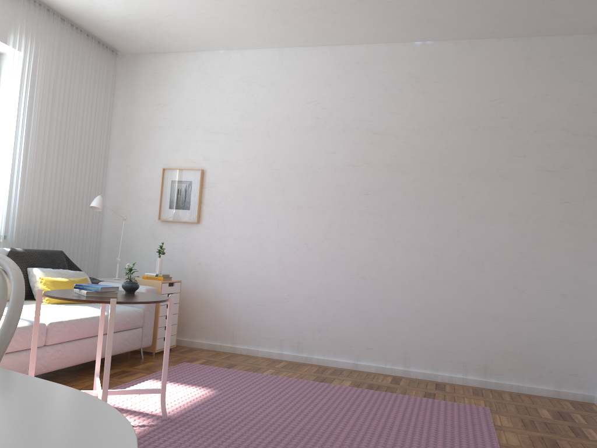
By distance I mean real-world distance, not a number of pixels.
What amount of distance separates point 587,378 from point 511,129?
206cm

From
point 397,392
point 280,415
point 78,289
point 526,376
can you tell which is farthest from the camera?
point 526,376

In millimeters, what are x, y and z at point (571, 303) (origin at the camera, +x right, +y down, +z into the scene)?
(2149, 552, 4076)

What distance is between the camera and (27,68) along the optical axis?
4.21 metres

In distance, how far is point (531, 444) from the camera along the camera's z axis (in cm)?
291

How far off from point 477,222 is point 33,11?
13.3ft

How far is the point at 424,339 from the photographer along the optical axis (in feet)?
14.3

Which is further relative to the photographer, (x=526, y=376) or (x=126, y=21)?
(x=126, y=21)

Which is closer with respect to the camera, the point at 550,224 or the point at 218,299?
the point at 550,224

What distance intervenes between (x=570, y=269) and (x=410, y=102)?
190 cm

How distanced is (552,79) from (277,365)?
3299 mm

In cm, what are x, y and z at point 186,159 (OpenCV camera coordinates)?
(-111, -73, 512)

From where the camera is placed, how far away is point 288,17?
428 cm

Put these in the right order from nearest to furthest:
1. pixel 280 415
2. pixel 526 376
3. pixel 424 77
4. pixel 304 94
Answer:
pixel 280 415
pixel 526 376
pixel 424 77
pixel 304 94

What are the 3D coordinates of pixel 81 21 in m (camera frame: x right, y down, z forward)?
(-1.96, -1.91, 4.67)

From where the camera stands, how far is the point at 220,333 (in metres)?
4.90

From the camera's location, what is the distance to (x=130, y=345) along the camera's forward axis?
4013 mm

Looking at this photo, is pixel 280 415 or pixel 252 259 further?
pixel 252 259

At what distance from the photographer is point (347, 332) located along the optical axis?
456 cm

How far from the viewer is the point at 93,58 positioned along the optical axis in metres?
4.97

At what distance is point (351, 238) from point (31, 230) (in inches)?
108

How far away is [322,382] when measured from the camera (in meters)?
3.97

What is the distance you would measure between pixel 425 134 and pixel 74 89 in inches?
126
